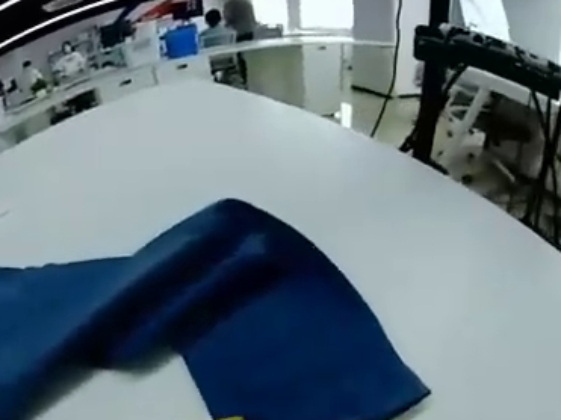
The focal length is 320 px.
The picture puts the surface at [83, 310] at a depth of 15.1 centimetres.
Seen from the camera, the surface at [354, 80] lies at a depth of 357.2 centimetres.
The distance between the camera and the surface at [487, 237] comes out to 20.9 centimetres.
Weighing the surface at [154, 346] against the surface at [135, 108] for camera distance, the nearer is the surface at [154, 346].
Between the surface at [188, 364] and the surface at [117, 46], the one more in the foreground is the surface at [188, 364].
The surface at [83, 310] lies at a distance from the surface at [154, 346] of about 4.9 centimetres.
